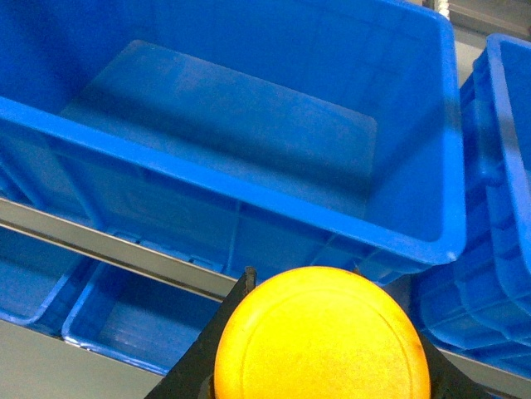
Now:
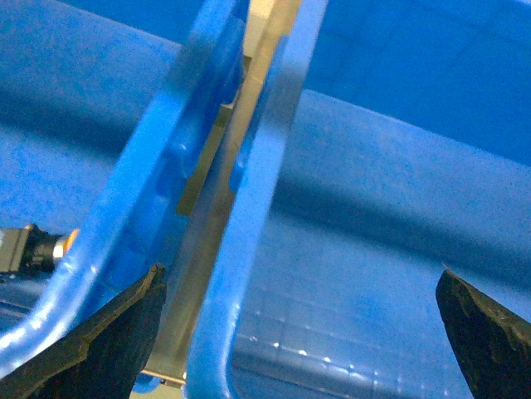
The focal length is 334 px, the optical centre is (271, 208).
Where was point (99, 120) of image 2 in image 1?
[296, 155]
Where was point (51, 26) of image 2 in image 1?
[248, 92]
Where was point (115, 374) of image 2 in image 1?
on the gripper
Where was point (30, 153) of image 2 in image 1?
[256, 177]
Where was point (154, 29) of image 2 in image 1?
[319, 93]
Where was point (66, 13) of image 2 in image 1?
[256, 84]
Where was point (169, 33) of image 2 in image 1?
[330, 96]
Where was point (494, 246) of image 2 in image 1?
out of view
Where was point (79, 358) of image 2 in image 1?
on the gripper
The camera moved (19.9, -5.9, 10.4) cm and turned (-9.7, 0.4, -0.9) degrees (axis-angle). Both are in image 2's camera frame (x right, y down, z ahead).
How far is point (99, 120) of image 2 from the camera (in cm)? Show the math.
In image 1: (296, 155)
Lens distortion: small
Corrected for the turn = (296, 155) rotated by (9.7, -0.4, 0.9) degrees = (296, 95)
Disparity in x = 296 − 99 = 197 px
Pixels from centre = 296 − 271 = 25 px
Depth = (focal length × move right − pixels from centre × move ahead) ÷ disparity = (334 × 19.9 − 25 × 10.4) ÷ 197 = (6646.6 − 260) ÷ 197 = 6386.6 ÷ 197 = 32.4 cm
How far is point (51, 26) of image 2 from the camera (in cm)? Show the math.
In image 1: (248, 92)
Lens distortion: small
Corrected for the turn = (248, 92) rotated by (9.7, -0.4, 0.9) degrees = (246, 23)
Disparity in x = 246 − 51 = 195 px
Pixels from centre = 246 − 271 = -25 px
Depth = (focal length × move right − pixels from centre × move ahead) ÷ disparity = (334 × 19.9 − (-25) × 10.4) ÷ 195 = (6646.6 − (-260)) ÷ 195 = 6906.6 ÷ 195 = 35.4 cm
